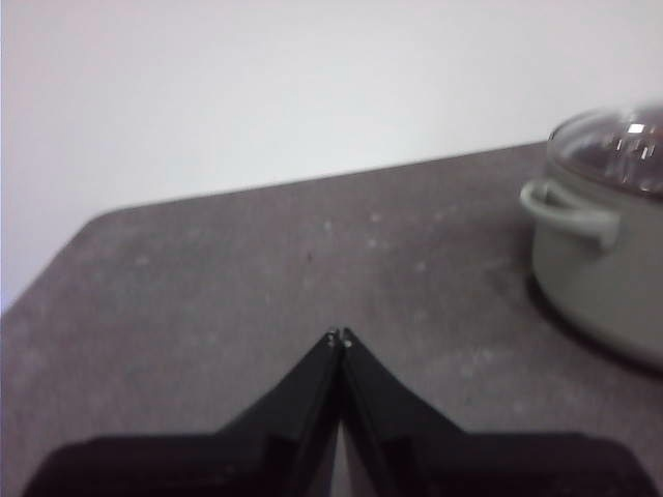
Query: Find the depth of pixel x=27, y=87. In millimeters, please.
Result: 665 mm.
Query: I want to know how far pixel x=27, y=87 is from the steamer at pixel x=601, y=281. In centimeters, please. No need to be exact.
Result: 75 cm.
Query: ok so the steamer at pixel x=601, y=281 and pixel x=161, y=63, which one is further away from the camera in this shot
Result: Pixel x=161, y=63.
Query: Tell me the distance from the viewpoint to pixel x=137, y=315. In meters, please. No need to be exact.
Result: 0.48 m.
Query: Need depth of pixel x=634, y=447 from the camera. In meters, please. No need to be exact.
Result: 0.28 m.
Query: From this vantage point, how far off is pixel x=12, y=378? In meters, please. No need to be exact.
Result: 0.42 m.
